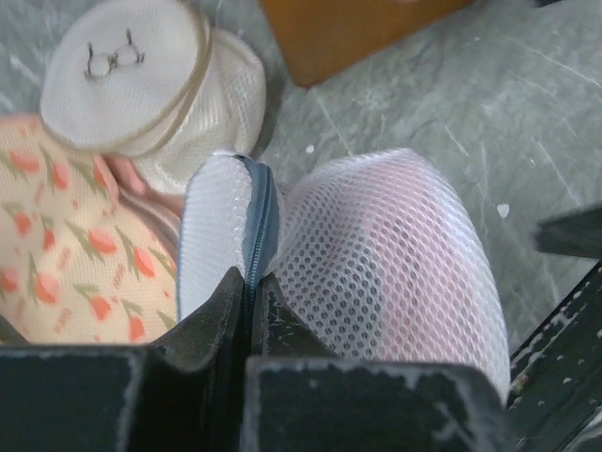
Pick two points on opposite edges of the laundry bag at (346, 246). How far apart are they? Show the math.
Physical size ~ 14.5 cm
Endpoints: (185, 204), (494, 285)
Size in pixels = sqrt((494 - 185)**2 + (285 - 204)**2) = 319 px
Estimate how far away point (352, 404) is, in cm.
3.1
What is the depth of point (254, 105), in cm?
33.7
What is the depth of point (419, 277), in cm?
15.7
